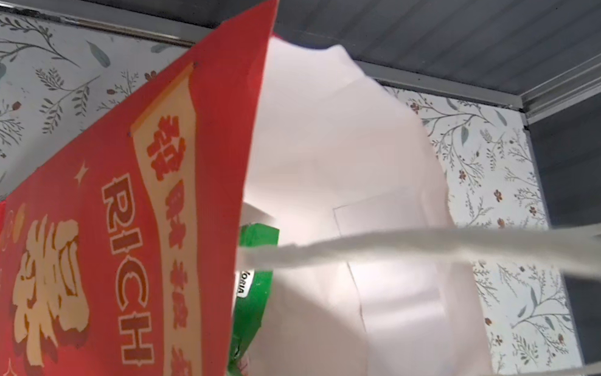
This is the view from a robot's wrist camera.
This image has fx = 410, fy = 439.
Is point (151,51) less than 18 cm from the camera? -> no
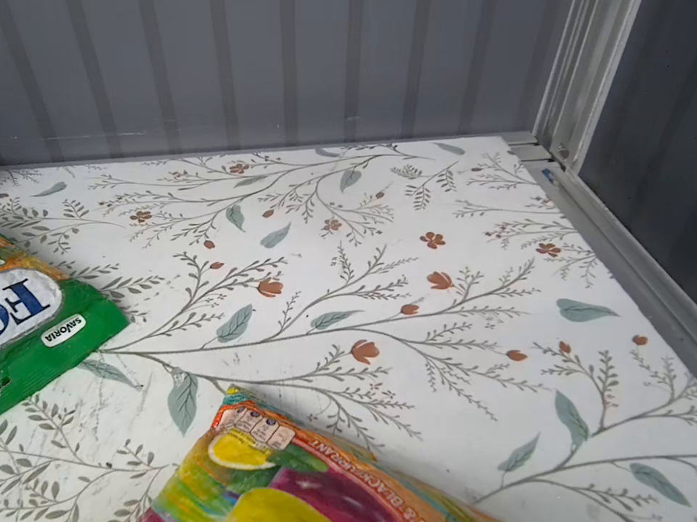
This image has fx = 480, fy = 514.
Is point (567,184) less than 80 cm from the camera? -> yes
